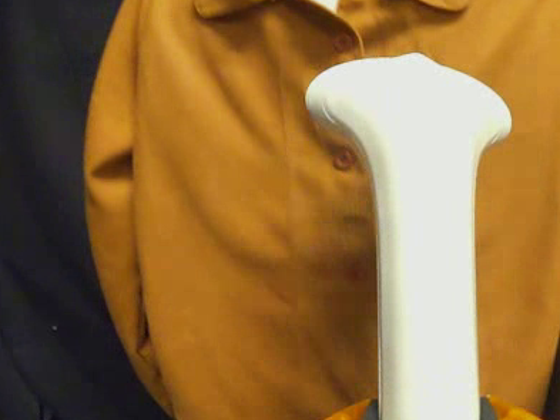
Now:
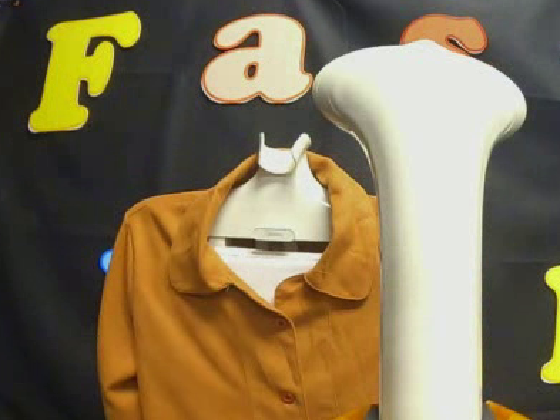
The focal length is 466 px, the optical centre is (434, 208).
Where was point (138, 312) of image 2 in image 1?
[146, 55]
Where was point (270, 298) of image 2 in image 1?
[331, 7]
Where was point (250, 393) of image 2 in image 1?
[288, 158]
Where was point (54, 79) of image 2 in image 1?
out of view
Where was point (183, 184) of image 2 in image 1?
out of view
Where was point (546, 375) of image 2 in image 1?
out of view
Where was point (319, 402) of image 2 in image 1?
hidden
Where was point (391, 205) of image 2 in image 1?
moved
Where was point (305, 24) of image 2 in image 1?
out of view
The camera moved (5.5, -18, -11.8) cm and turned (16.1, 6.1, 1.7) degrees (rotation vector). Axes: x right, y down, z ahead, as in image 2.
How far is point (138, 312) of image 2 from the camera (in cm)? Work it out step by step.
Same point in image 1: (146, 55)
Lens distortion: too large to triangulate
Depth ≈ 42.5 cm
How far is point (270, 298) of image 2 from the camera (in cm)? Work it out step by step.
Same point in image 1: (331, 7)
Lens distortion: too large to triangulate
Depth ≈ 45.7 cm
